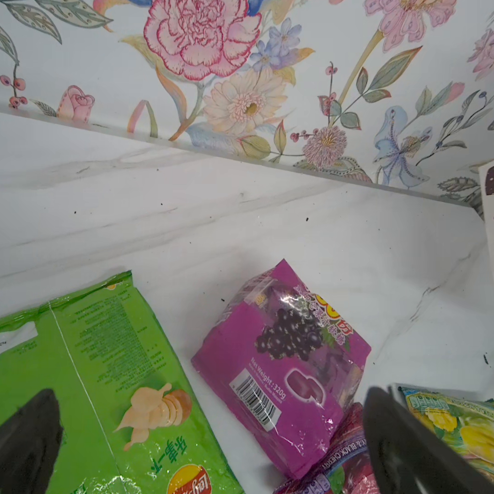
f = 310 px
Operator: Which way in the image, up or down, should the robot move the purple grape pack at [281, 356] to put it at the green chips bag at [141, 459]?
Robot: down
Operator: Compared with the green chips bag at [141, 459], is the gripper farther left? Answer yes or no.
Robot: No.
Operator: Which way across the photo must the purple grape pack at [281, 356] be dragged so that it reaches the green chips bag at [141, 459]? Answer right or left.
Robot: left
